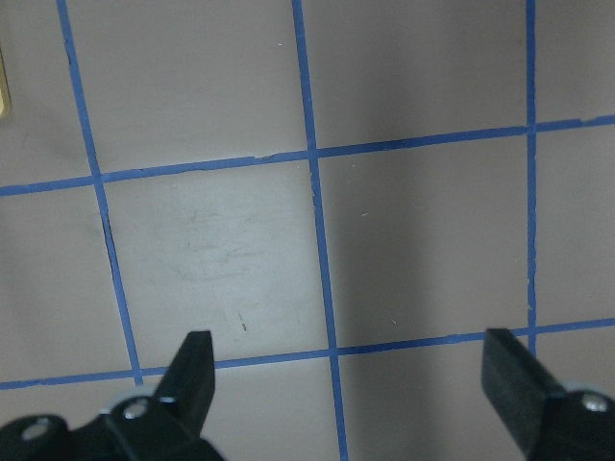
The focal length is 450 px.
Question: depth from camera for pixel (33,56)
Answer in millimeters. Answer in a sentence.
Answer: The camera is separated from pixel (33,56) by 471 millimeters.

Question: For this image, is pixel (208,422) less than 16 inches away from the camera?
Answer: No.

